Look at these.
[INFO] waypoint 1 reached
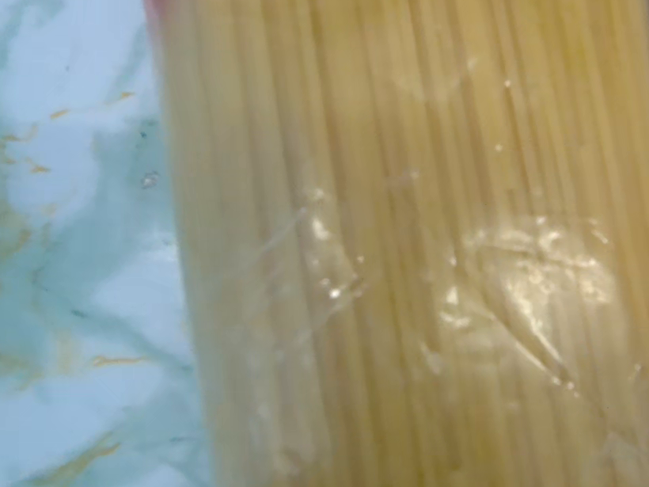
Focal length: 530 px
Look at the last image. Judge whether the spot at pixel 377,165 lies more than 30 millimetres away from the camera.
Yes
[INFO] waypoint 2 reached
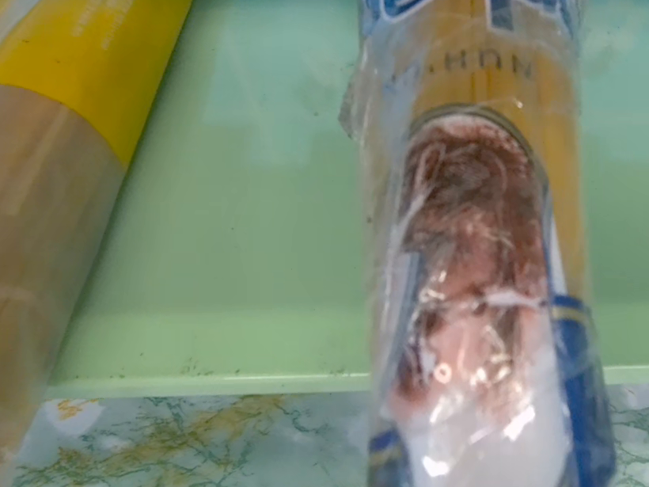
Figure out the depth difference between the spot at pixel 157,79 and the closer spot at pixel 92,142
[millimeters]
35 millimetres
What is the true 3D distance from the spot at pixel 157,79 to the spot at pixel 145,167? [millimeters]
33 millimetres
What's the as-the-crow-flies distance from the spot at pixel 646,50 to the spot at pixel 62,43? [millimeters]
202 millimetres
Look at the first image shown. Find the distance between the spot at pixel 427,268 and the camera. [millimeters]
72 millimetres
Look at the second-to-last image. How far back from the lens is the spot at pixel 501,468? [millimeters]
69 millimetres
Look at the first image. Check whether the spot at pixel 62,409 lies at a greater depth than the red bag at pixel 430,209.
Yes
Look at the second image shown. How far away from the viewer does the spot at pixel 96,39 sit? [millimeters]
193 millimetres
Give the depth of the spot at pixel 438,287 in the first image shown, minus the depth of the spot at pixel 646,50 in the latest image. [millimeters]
-118 millimetres
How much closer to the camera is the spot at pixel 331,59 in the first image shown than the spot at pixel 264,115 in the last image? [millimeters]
131 millimetres
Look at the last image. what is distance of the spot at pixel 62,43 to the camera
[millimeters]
187 millimetres
